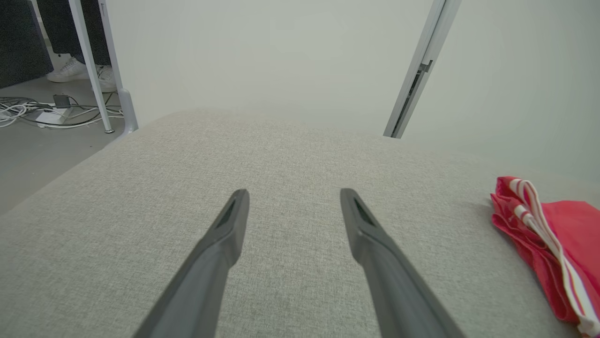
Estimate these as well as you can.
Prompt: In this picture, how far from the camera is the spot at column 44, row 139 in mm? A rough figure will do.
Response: 953 millimeters

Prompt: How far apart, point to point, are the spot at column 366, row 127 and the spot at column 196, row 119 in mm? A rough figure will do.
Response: 574 millimeters

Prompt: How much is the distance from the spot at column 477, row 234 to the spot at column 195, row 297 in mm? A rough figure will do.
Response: 295 millimeters

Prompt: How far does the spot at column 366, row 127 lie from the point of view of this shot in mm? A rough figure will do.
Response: 812 millimeters

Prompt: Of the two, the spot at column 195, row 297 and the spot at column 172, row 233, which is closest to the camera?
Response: the spot at column 195, row 297

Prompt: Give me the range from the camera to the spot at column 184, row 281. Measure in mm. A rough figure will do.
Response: 62 millimeters

